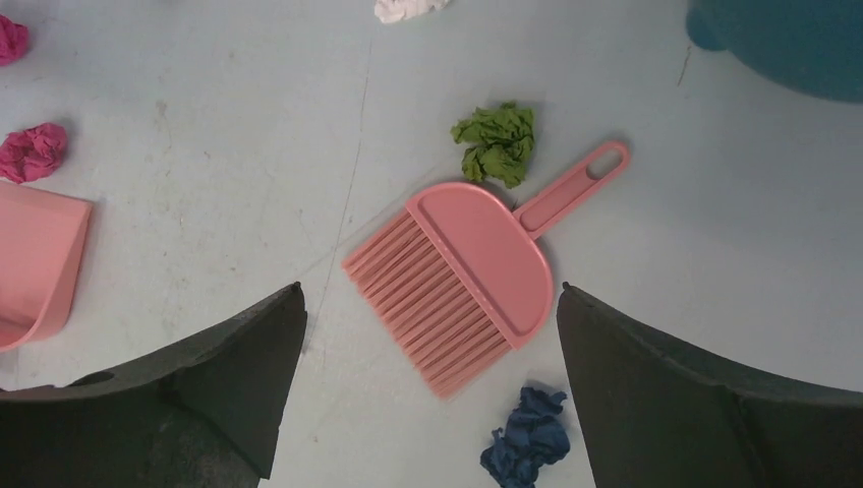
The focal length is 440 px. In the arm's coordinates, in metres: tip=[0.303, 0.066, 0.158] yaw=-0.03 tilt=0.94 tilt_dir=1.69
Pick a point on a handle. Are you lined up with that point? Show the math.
Handle: at (573, 188)
Where the gripper would land if lowered straight down: (474, 277)
Gap right in the image ≈ 0.062 m
Gap up in the image ≈ 0.057 m
Image right, in the arm's axes = (cos(yaw), sin(yaw)) = (cos(-0.03), sin(-0.03)) = (1.000, -0.030)
Image up, in the arm's axes = (-sin(yaw), cos(yaw)) = (0.030, 1.000)
Move = gap right × image right + gap up × image up = 0.062 × (1.000, -0.030) + 0.057 × (0.030, 1.000) = (0.064, 0.055) m
Target = tip + move = (0.303, 0.066) + (0.064, 0.055) = (0.367, 0.121) m
Distance to move = √(0.064² + 0.055²) = 0.084 m
Lined up (within 0.02 m)? 0.084 ≥ 0.02, so no
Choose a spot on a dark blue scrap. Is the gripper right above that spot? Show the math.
Dark blue scrap: at (531, 446)
Where the gripper would land if lowered straight down: (474, 277)
Gap right in the image ≈ 0.036 m
Gap up in the image ≈ -0.108 m
Image right, in the arm's axes = (cos(yaw), sin(yaw)) = (cos(-0.03), sin(-0.03)) = (1.000, -0.030)
Image up, in the arm's axes = (-sin(yaw), cos(yaw)) = (0.030, 1.000)
Move = gap right × image right + gap up × image up = 0.036 × (1.000, -0.030) + (-0.108) × (0.030, 1.000) = (0.033, -0.109) m
Target = tip + move = (0.303, 0.066) + (0.033, -0.109) = (0.336, -0.043) m
Distance to move = √(0.033² + (-0.109)²) = 0.114 m
Lined up (within 0.02 m)? 0.114 ≥ 0.02, so no
